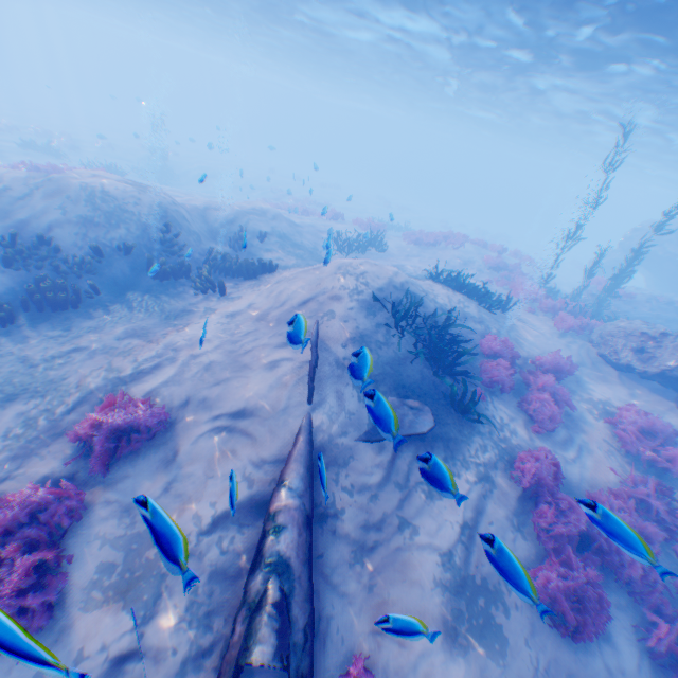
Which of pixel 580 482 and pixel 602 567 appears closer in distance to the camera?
pixel 602 567

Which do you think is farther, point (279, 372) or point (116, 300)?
point (116, 300)

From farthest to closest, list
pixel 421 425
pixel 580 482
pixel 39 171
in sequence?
pixel 39 171
pixel 580 482
pixel 421 425

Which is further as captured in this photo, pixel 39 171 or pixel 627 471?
pixel 39 171

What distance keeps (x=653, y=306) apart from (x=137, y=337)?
25.2 metres

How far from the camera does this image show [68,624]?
4.37 metres

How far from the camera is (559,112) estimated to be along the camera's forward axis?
28359mm

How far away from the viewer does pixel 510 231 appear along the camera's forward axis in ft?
201

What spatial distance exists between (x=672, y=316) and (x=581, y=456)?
16902 millimetres

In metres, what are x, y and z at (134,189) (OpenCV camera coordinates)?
(-7.09, -5.18, 11.72)

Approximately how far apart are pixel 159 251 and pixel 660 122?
32646mm

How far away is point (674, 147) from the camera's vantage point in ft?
94.0

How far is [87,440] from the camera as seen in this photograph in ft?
20.1

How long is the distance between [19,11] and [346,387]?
131 m

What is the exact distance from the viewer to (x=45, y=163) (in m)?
24.1

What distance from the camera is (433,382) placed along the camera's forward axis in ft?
28.2

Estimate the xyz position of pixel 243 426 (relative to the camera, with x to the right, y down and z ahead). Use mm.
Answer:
(-1858, 1694, 6570)

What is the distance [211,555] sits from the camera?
518 cm

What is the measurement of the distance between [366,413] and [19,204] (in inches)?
454

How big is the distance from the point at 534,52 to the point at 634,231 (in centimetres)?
2016

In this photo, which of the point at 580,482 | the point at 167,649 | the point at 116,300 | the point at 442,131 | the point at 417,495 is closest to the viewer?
the point at 167,649

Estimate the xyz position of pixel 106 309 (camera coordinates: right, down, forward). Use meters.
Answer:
(-6.46, -0.81, 9.41)

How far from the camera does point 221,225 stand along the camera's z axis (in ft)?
48.5
